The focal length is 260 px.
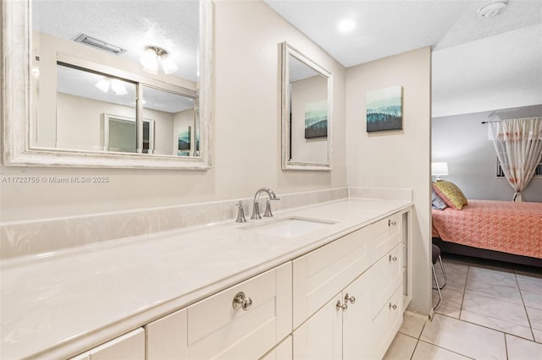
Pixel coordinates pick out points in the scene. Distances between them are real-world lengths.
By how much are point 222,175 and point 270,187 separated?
38 cm

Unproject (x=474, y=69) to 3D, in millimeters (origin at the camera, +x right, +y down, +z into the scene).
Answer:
(2338, -1269, 3023)

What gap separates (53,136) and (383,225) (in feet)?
5.02

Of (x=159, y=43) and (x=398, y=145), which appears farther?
(x=398, y=145)

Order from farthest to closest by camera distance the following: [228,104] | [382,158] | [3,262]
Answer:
1. [382,158]
2. [228,104]
3. [3,262]

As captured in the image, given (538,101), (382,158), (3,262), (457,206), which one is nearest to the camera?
(3,262)

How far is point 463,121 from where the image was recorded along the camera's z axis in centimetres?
535

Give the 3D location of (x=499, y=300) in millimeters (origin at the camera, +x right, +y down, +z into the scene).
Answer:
(2011, 1063, 2320)

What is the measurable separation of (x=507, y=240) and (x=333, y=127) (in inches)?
97.1

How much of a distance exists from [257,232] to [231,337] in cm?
51

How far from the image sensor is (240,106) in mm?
1400

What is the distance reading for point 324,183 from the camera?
7.00ft

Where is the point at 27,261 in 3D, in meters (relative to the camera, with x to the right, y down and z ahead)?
(-0.67, 0.23, 0.73)

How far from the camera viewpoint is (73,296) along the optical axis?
1.66 feet

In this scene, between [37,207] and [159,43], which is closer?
[37,207]

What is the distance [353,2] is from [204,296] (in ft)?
5.71

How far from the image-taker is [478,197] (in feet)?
16.9

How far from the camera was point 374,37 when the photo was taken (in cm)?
193

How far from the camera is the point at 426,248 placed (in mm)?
2129

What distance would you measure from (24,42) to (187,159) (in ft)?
1.99

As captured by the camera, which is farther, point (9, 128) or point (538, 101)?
point (538, 101)

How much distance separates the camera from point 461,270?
305cm

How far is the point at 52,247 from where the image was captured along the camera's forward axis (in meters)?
0.79
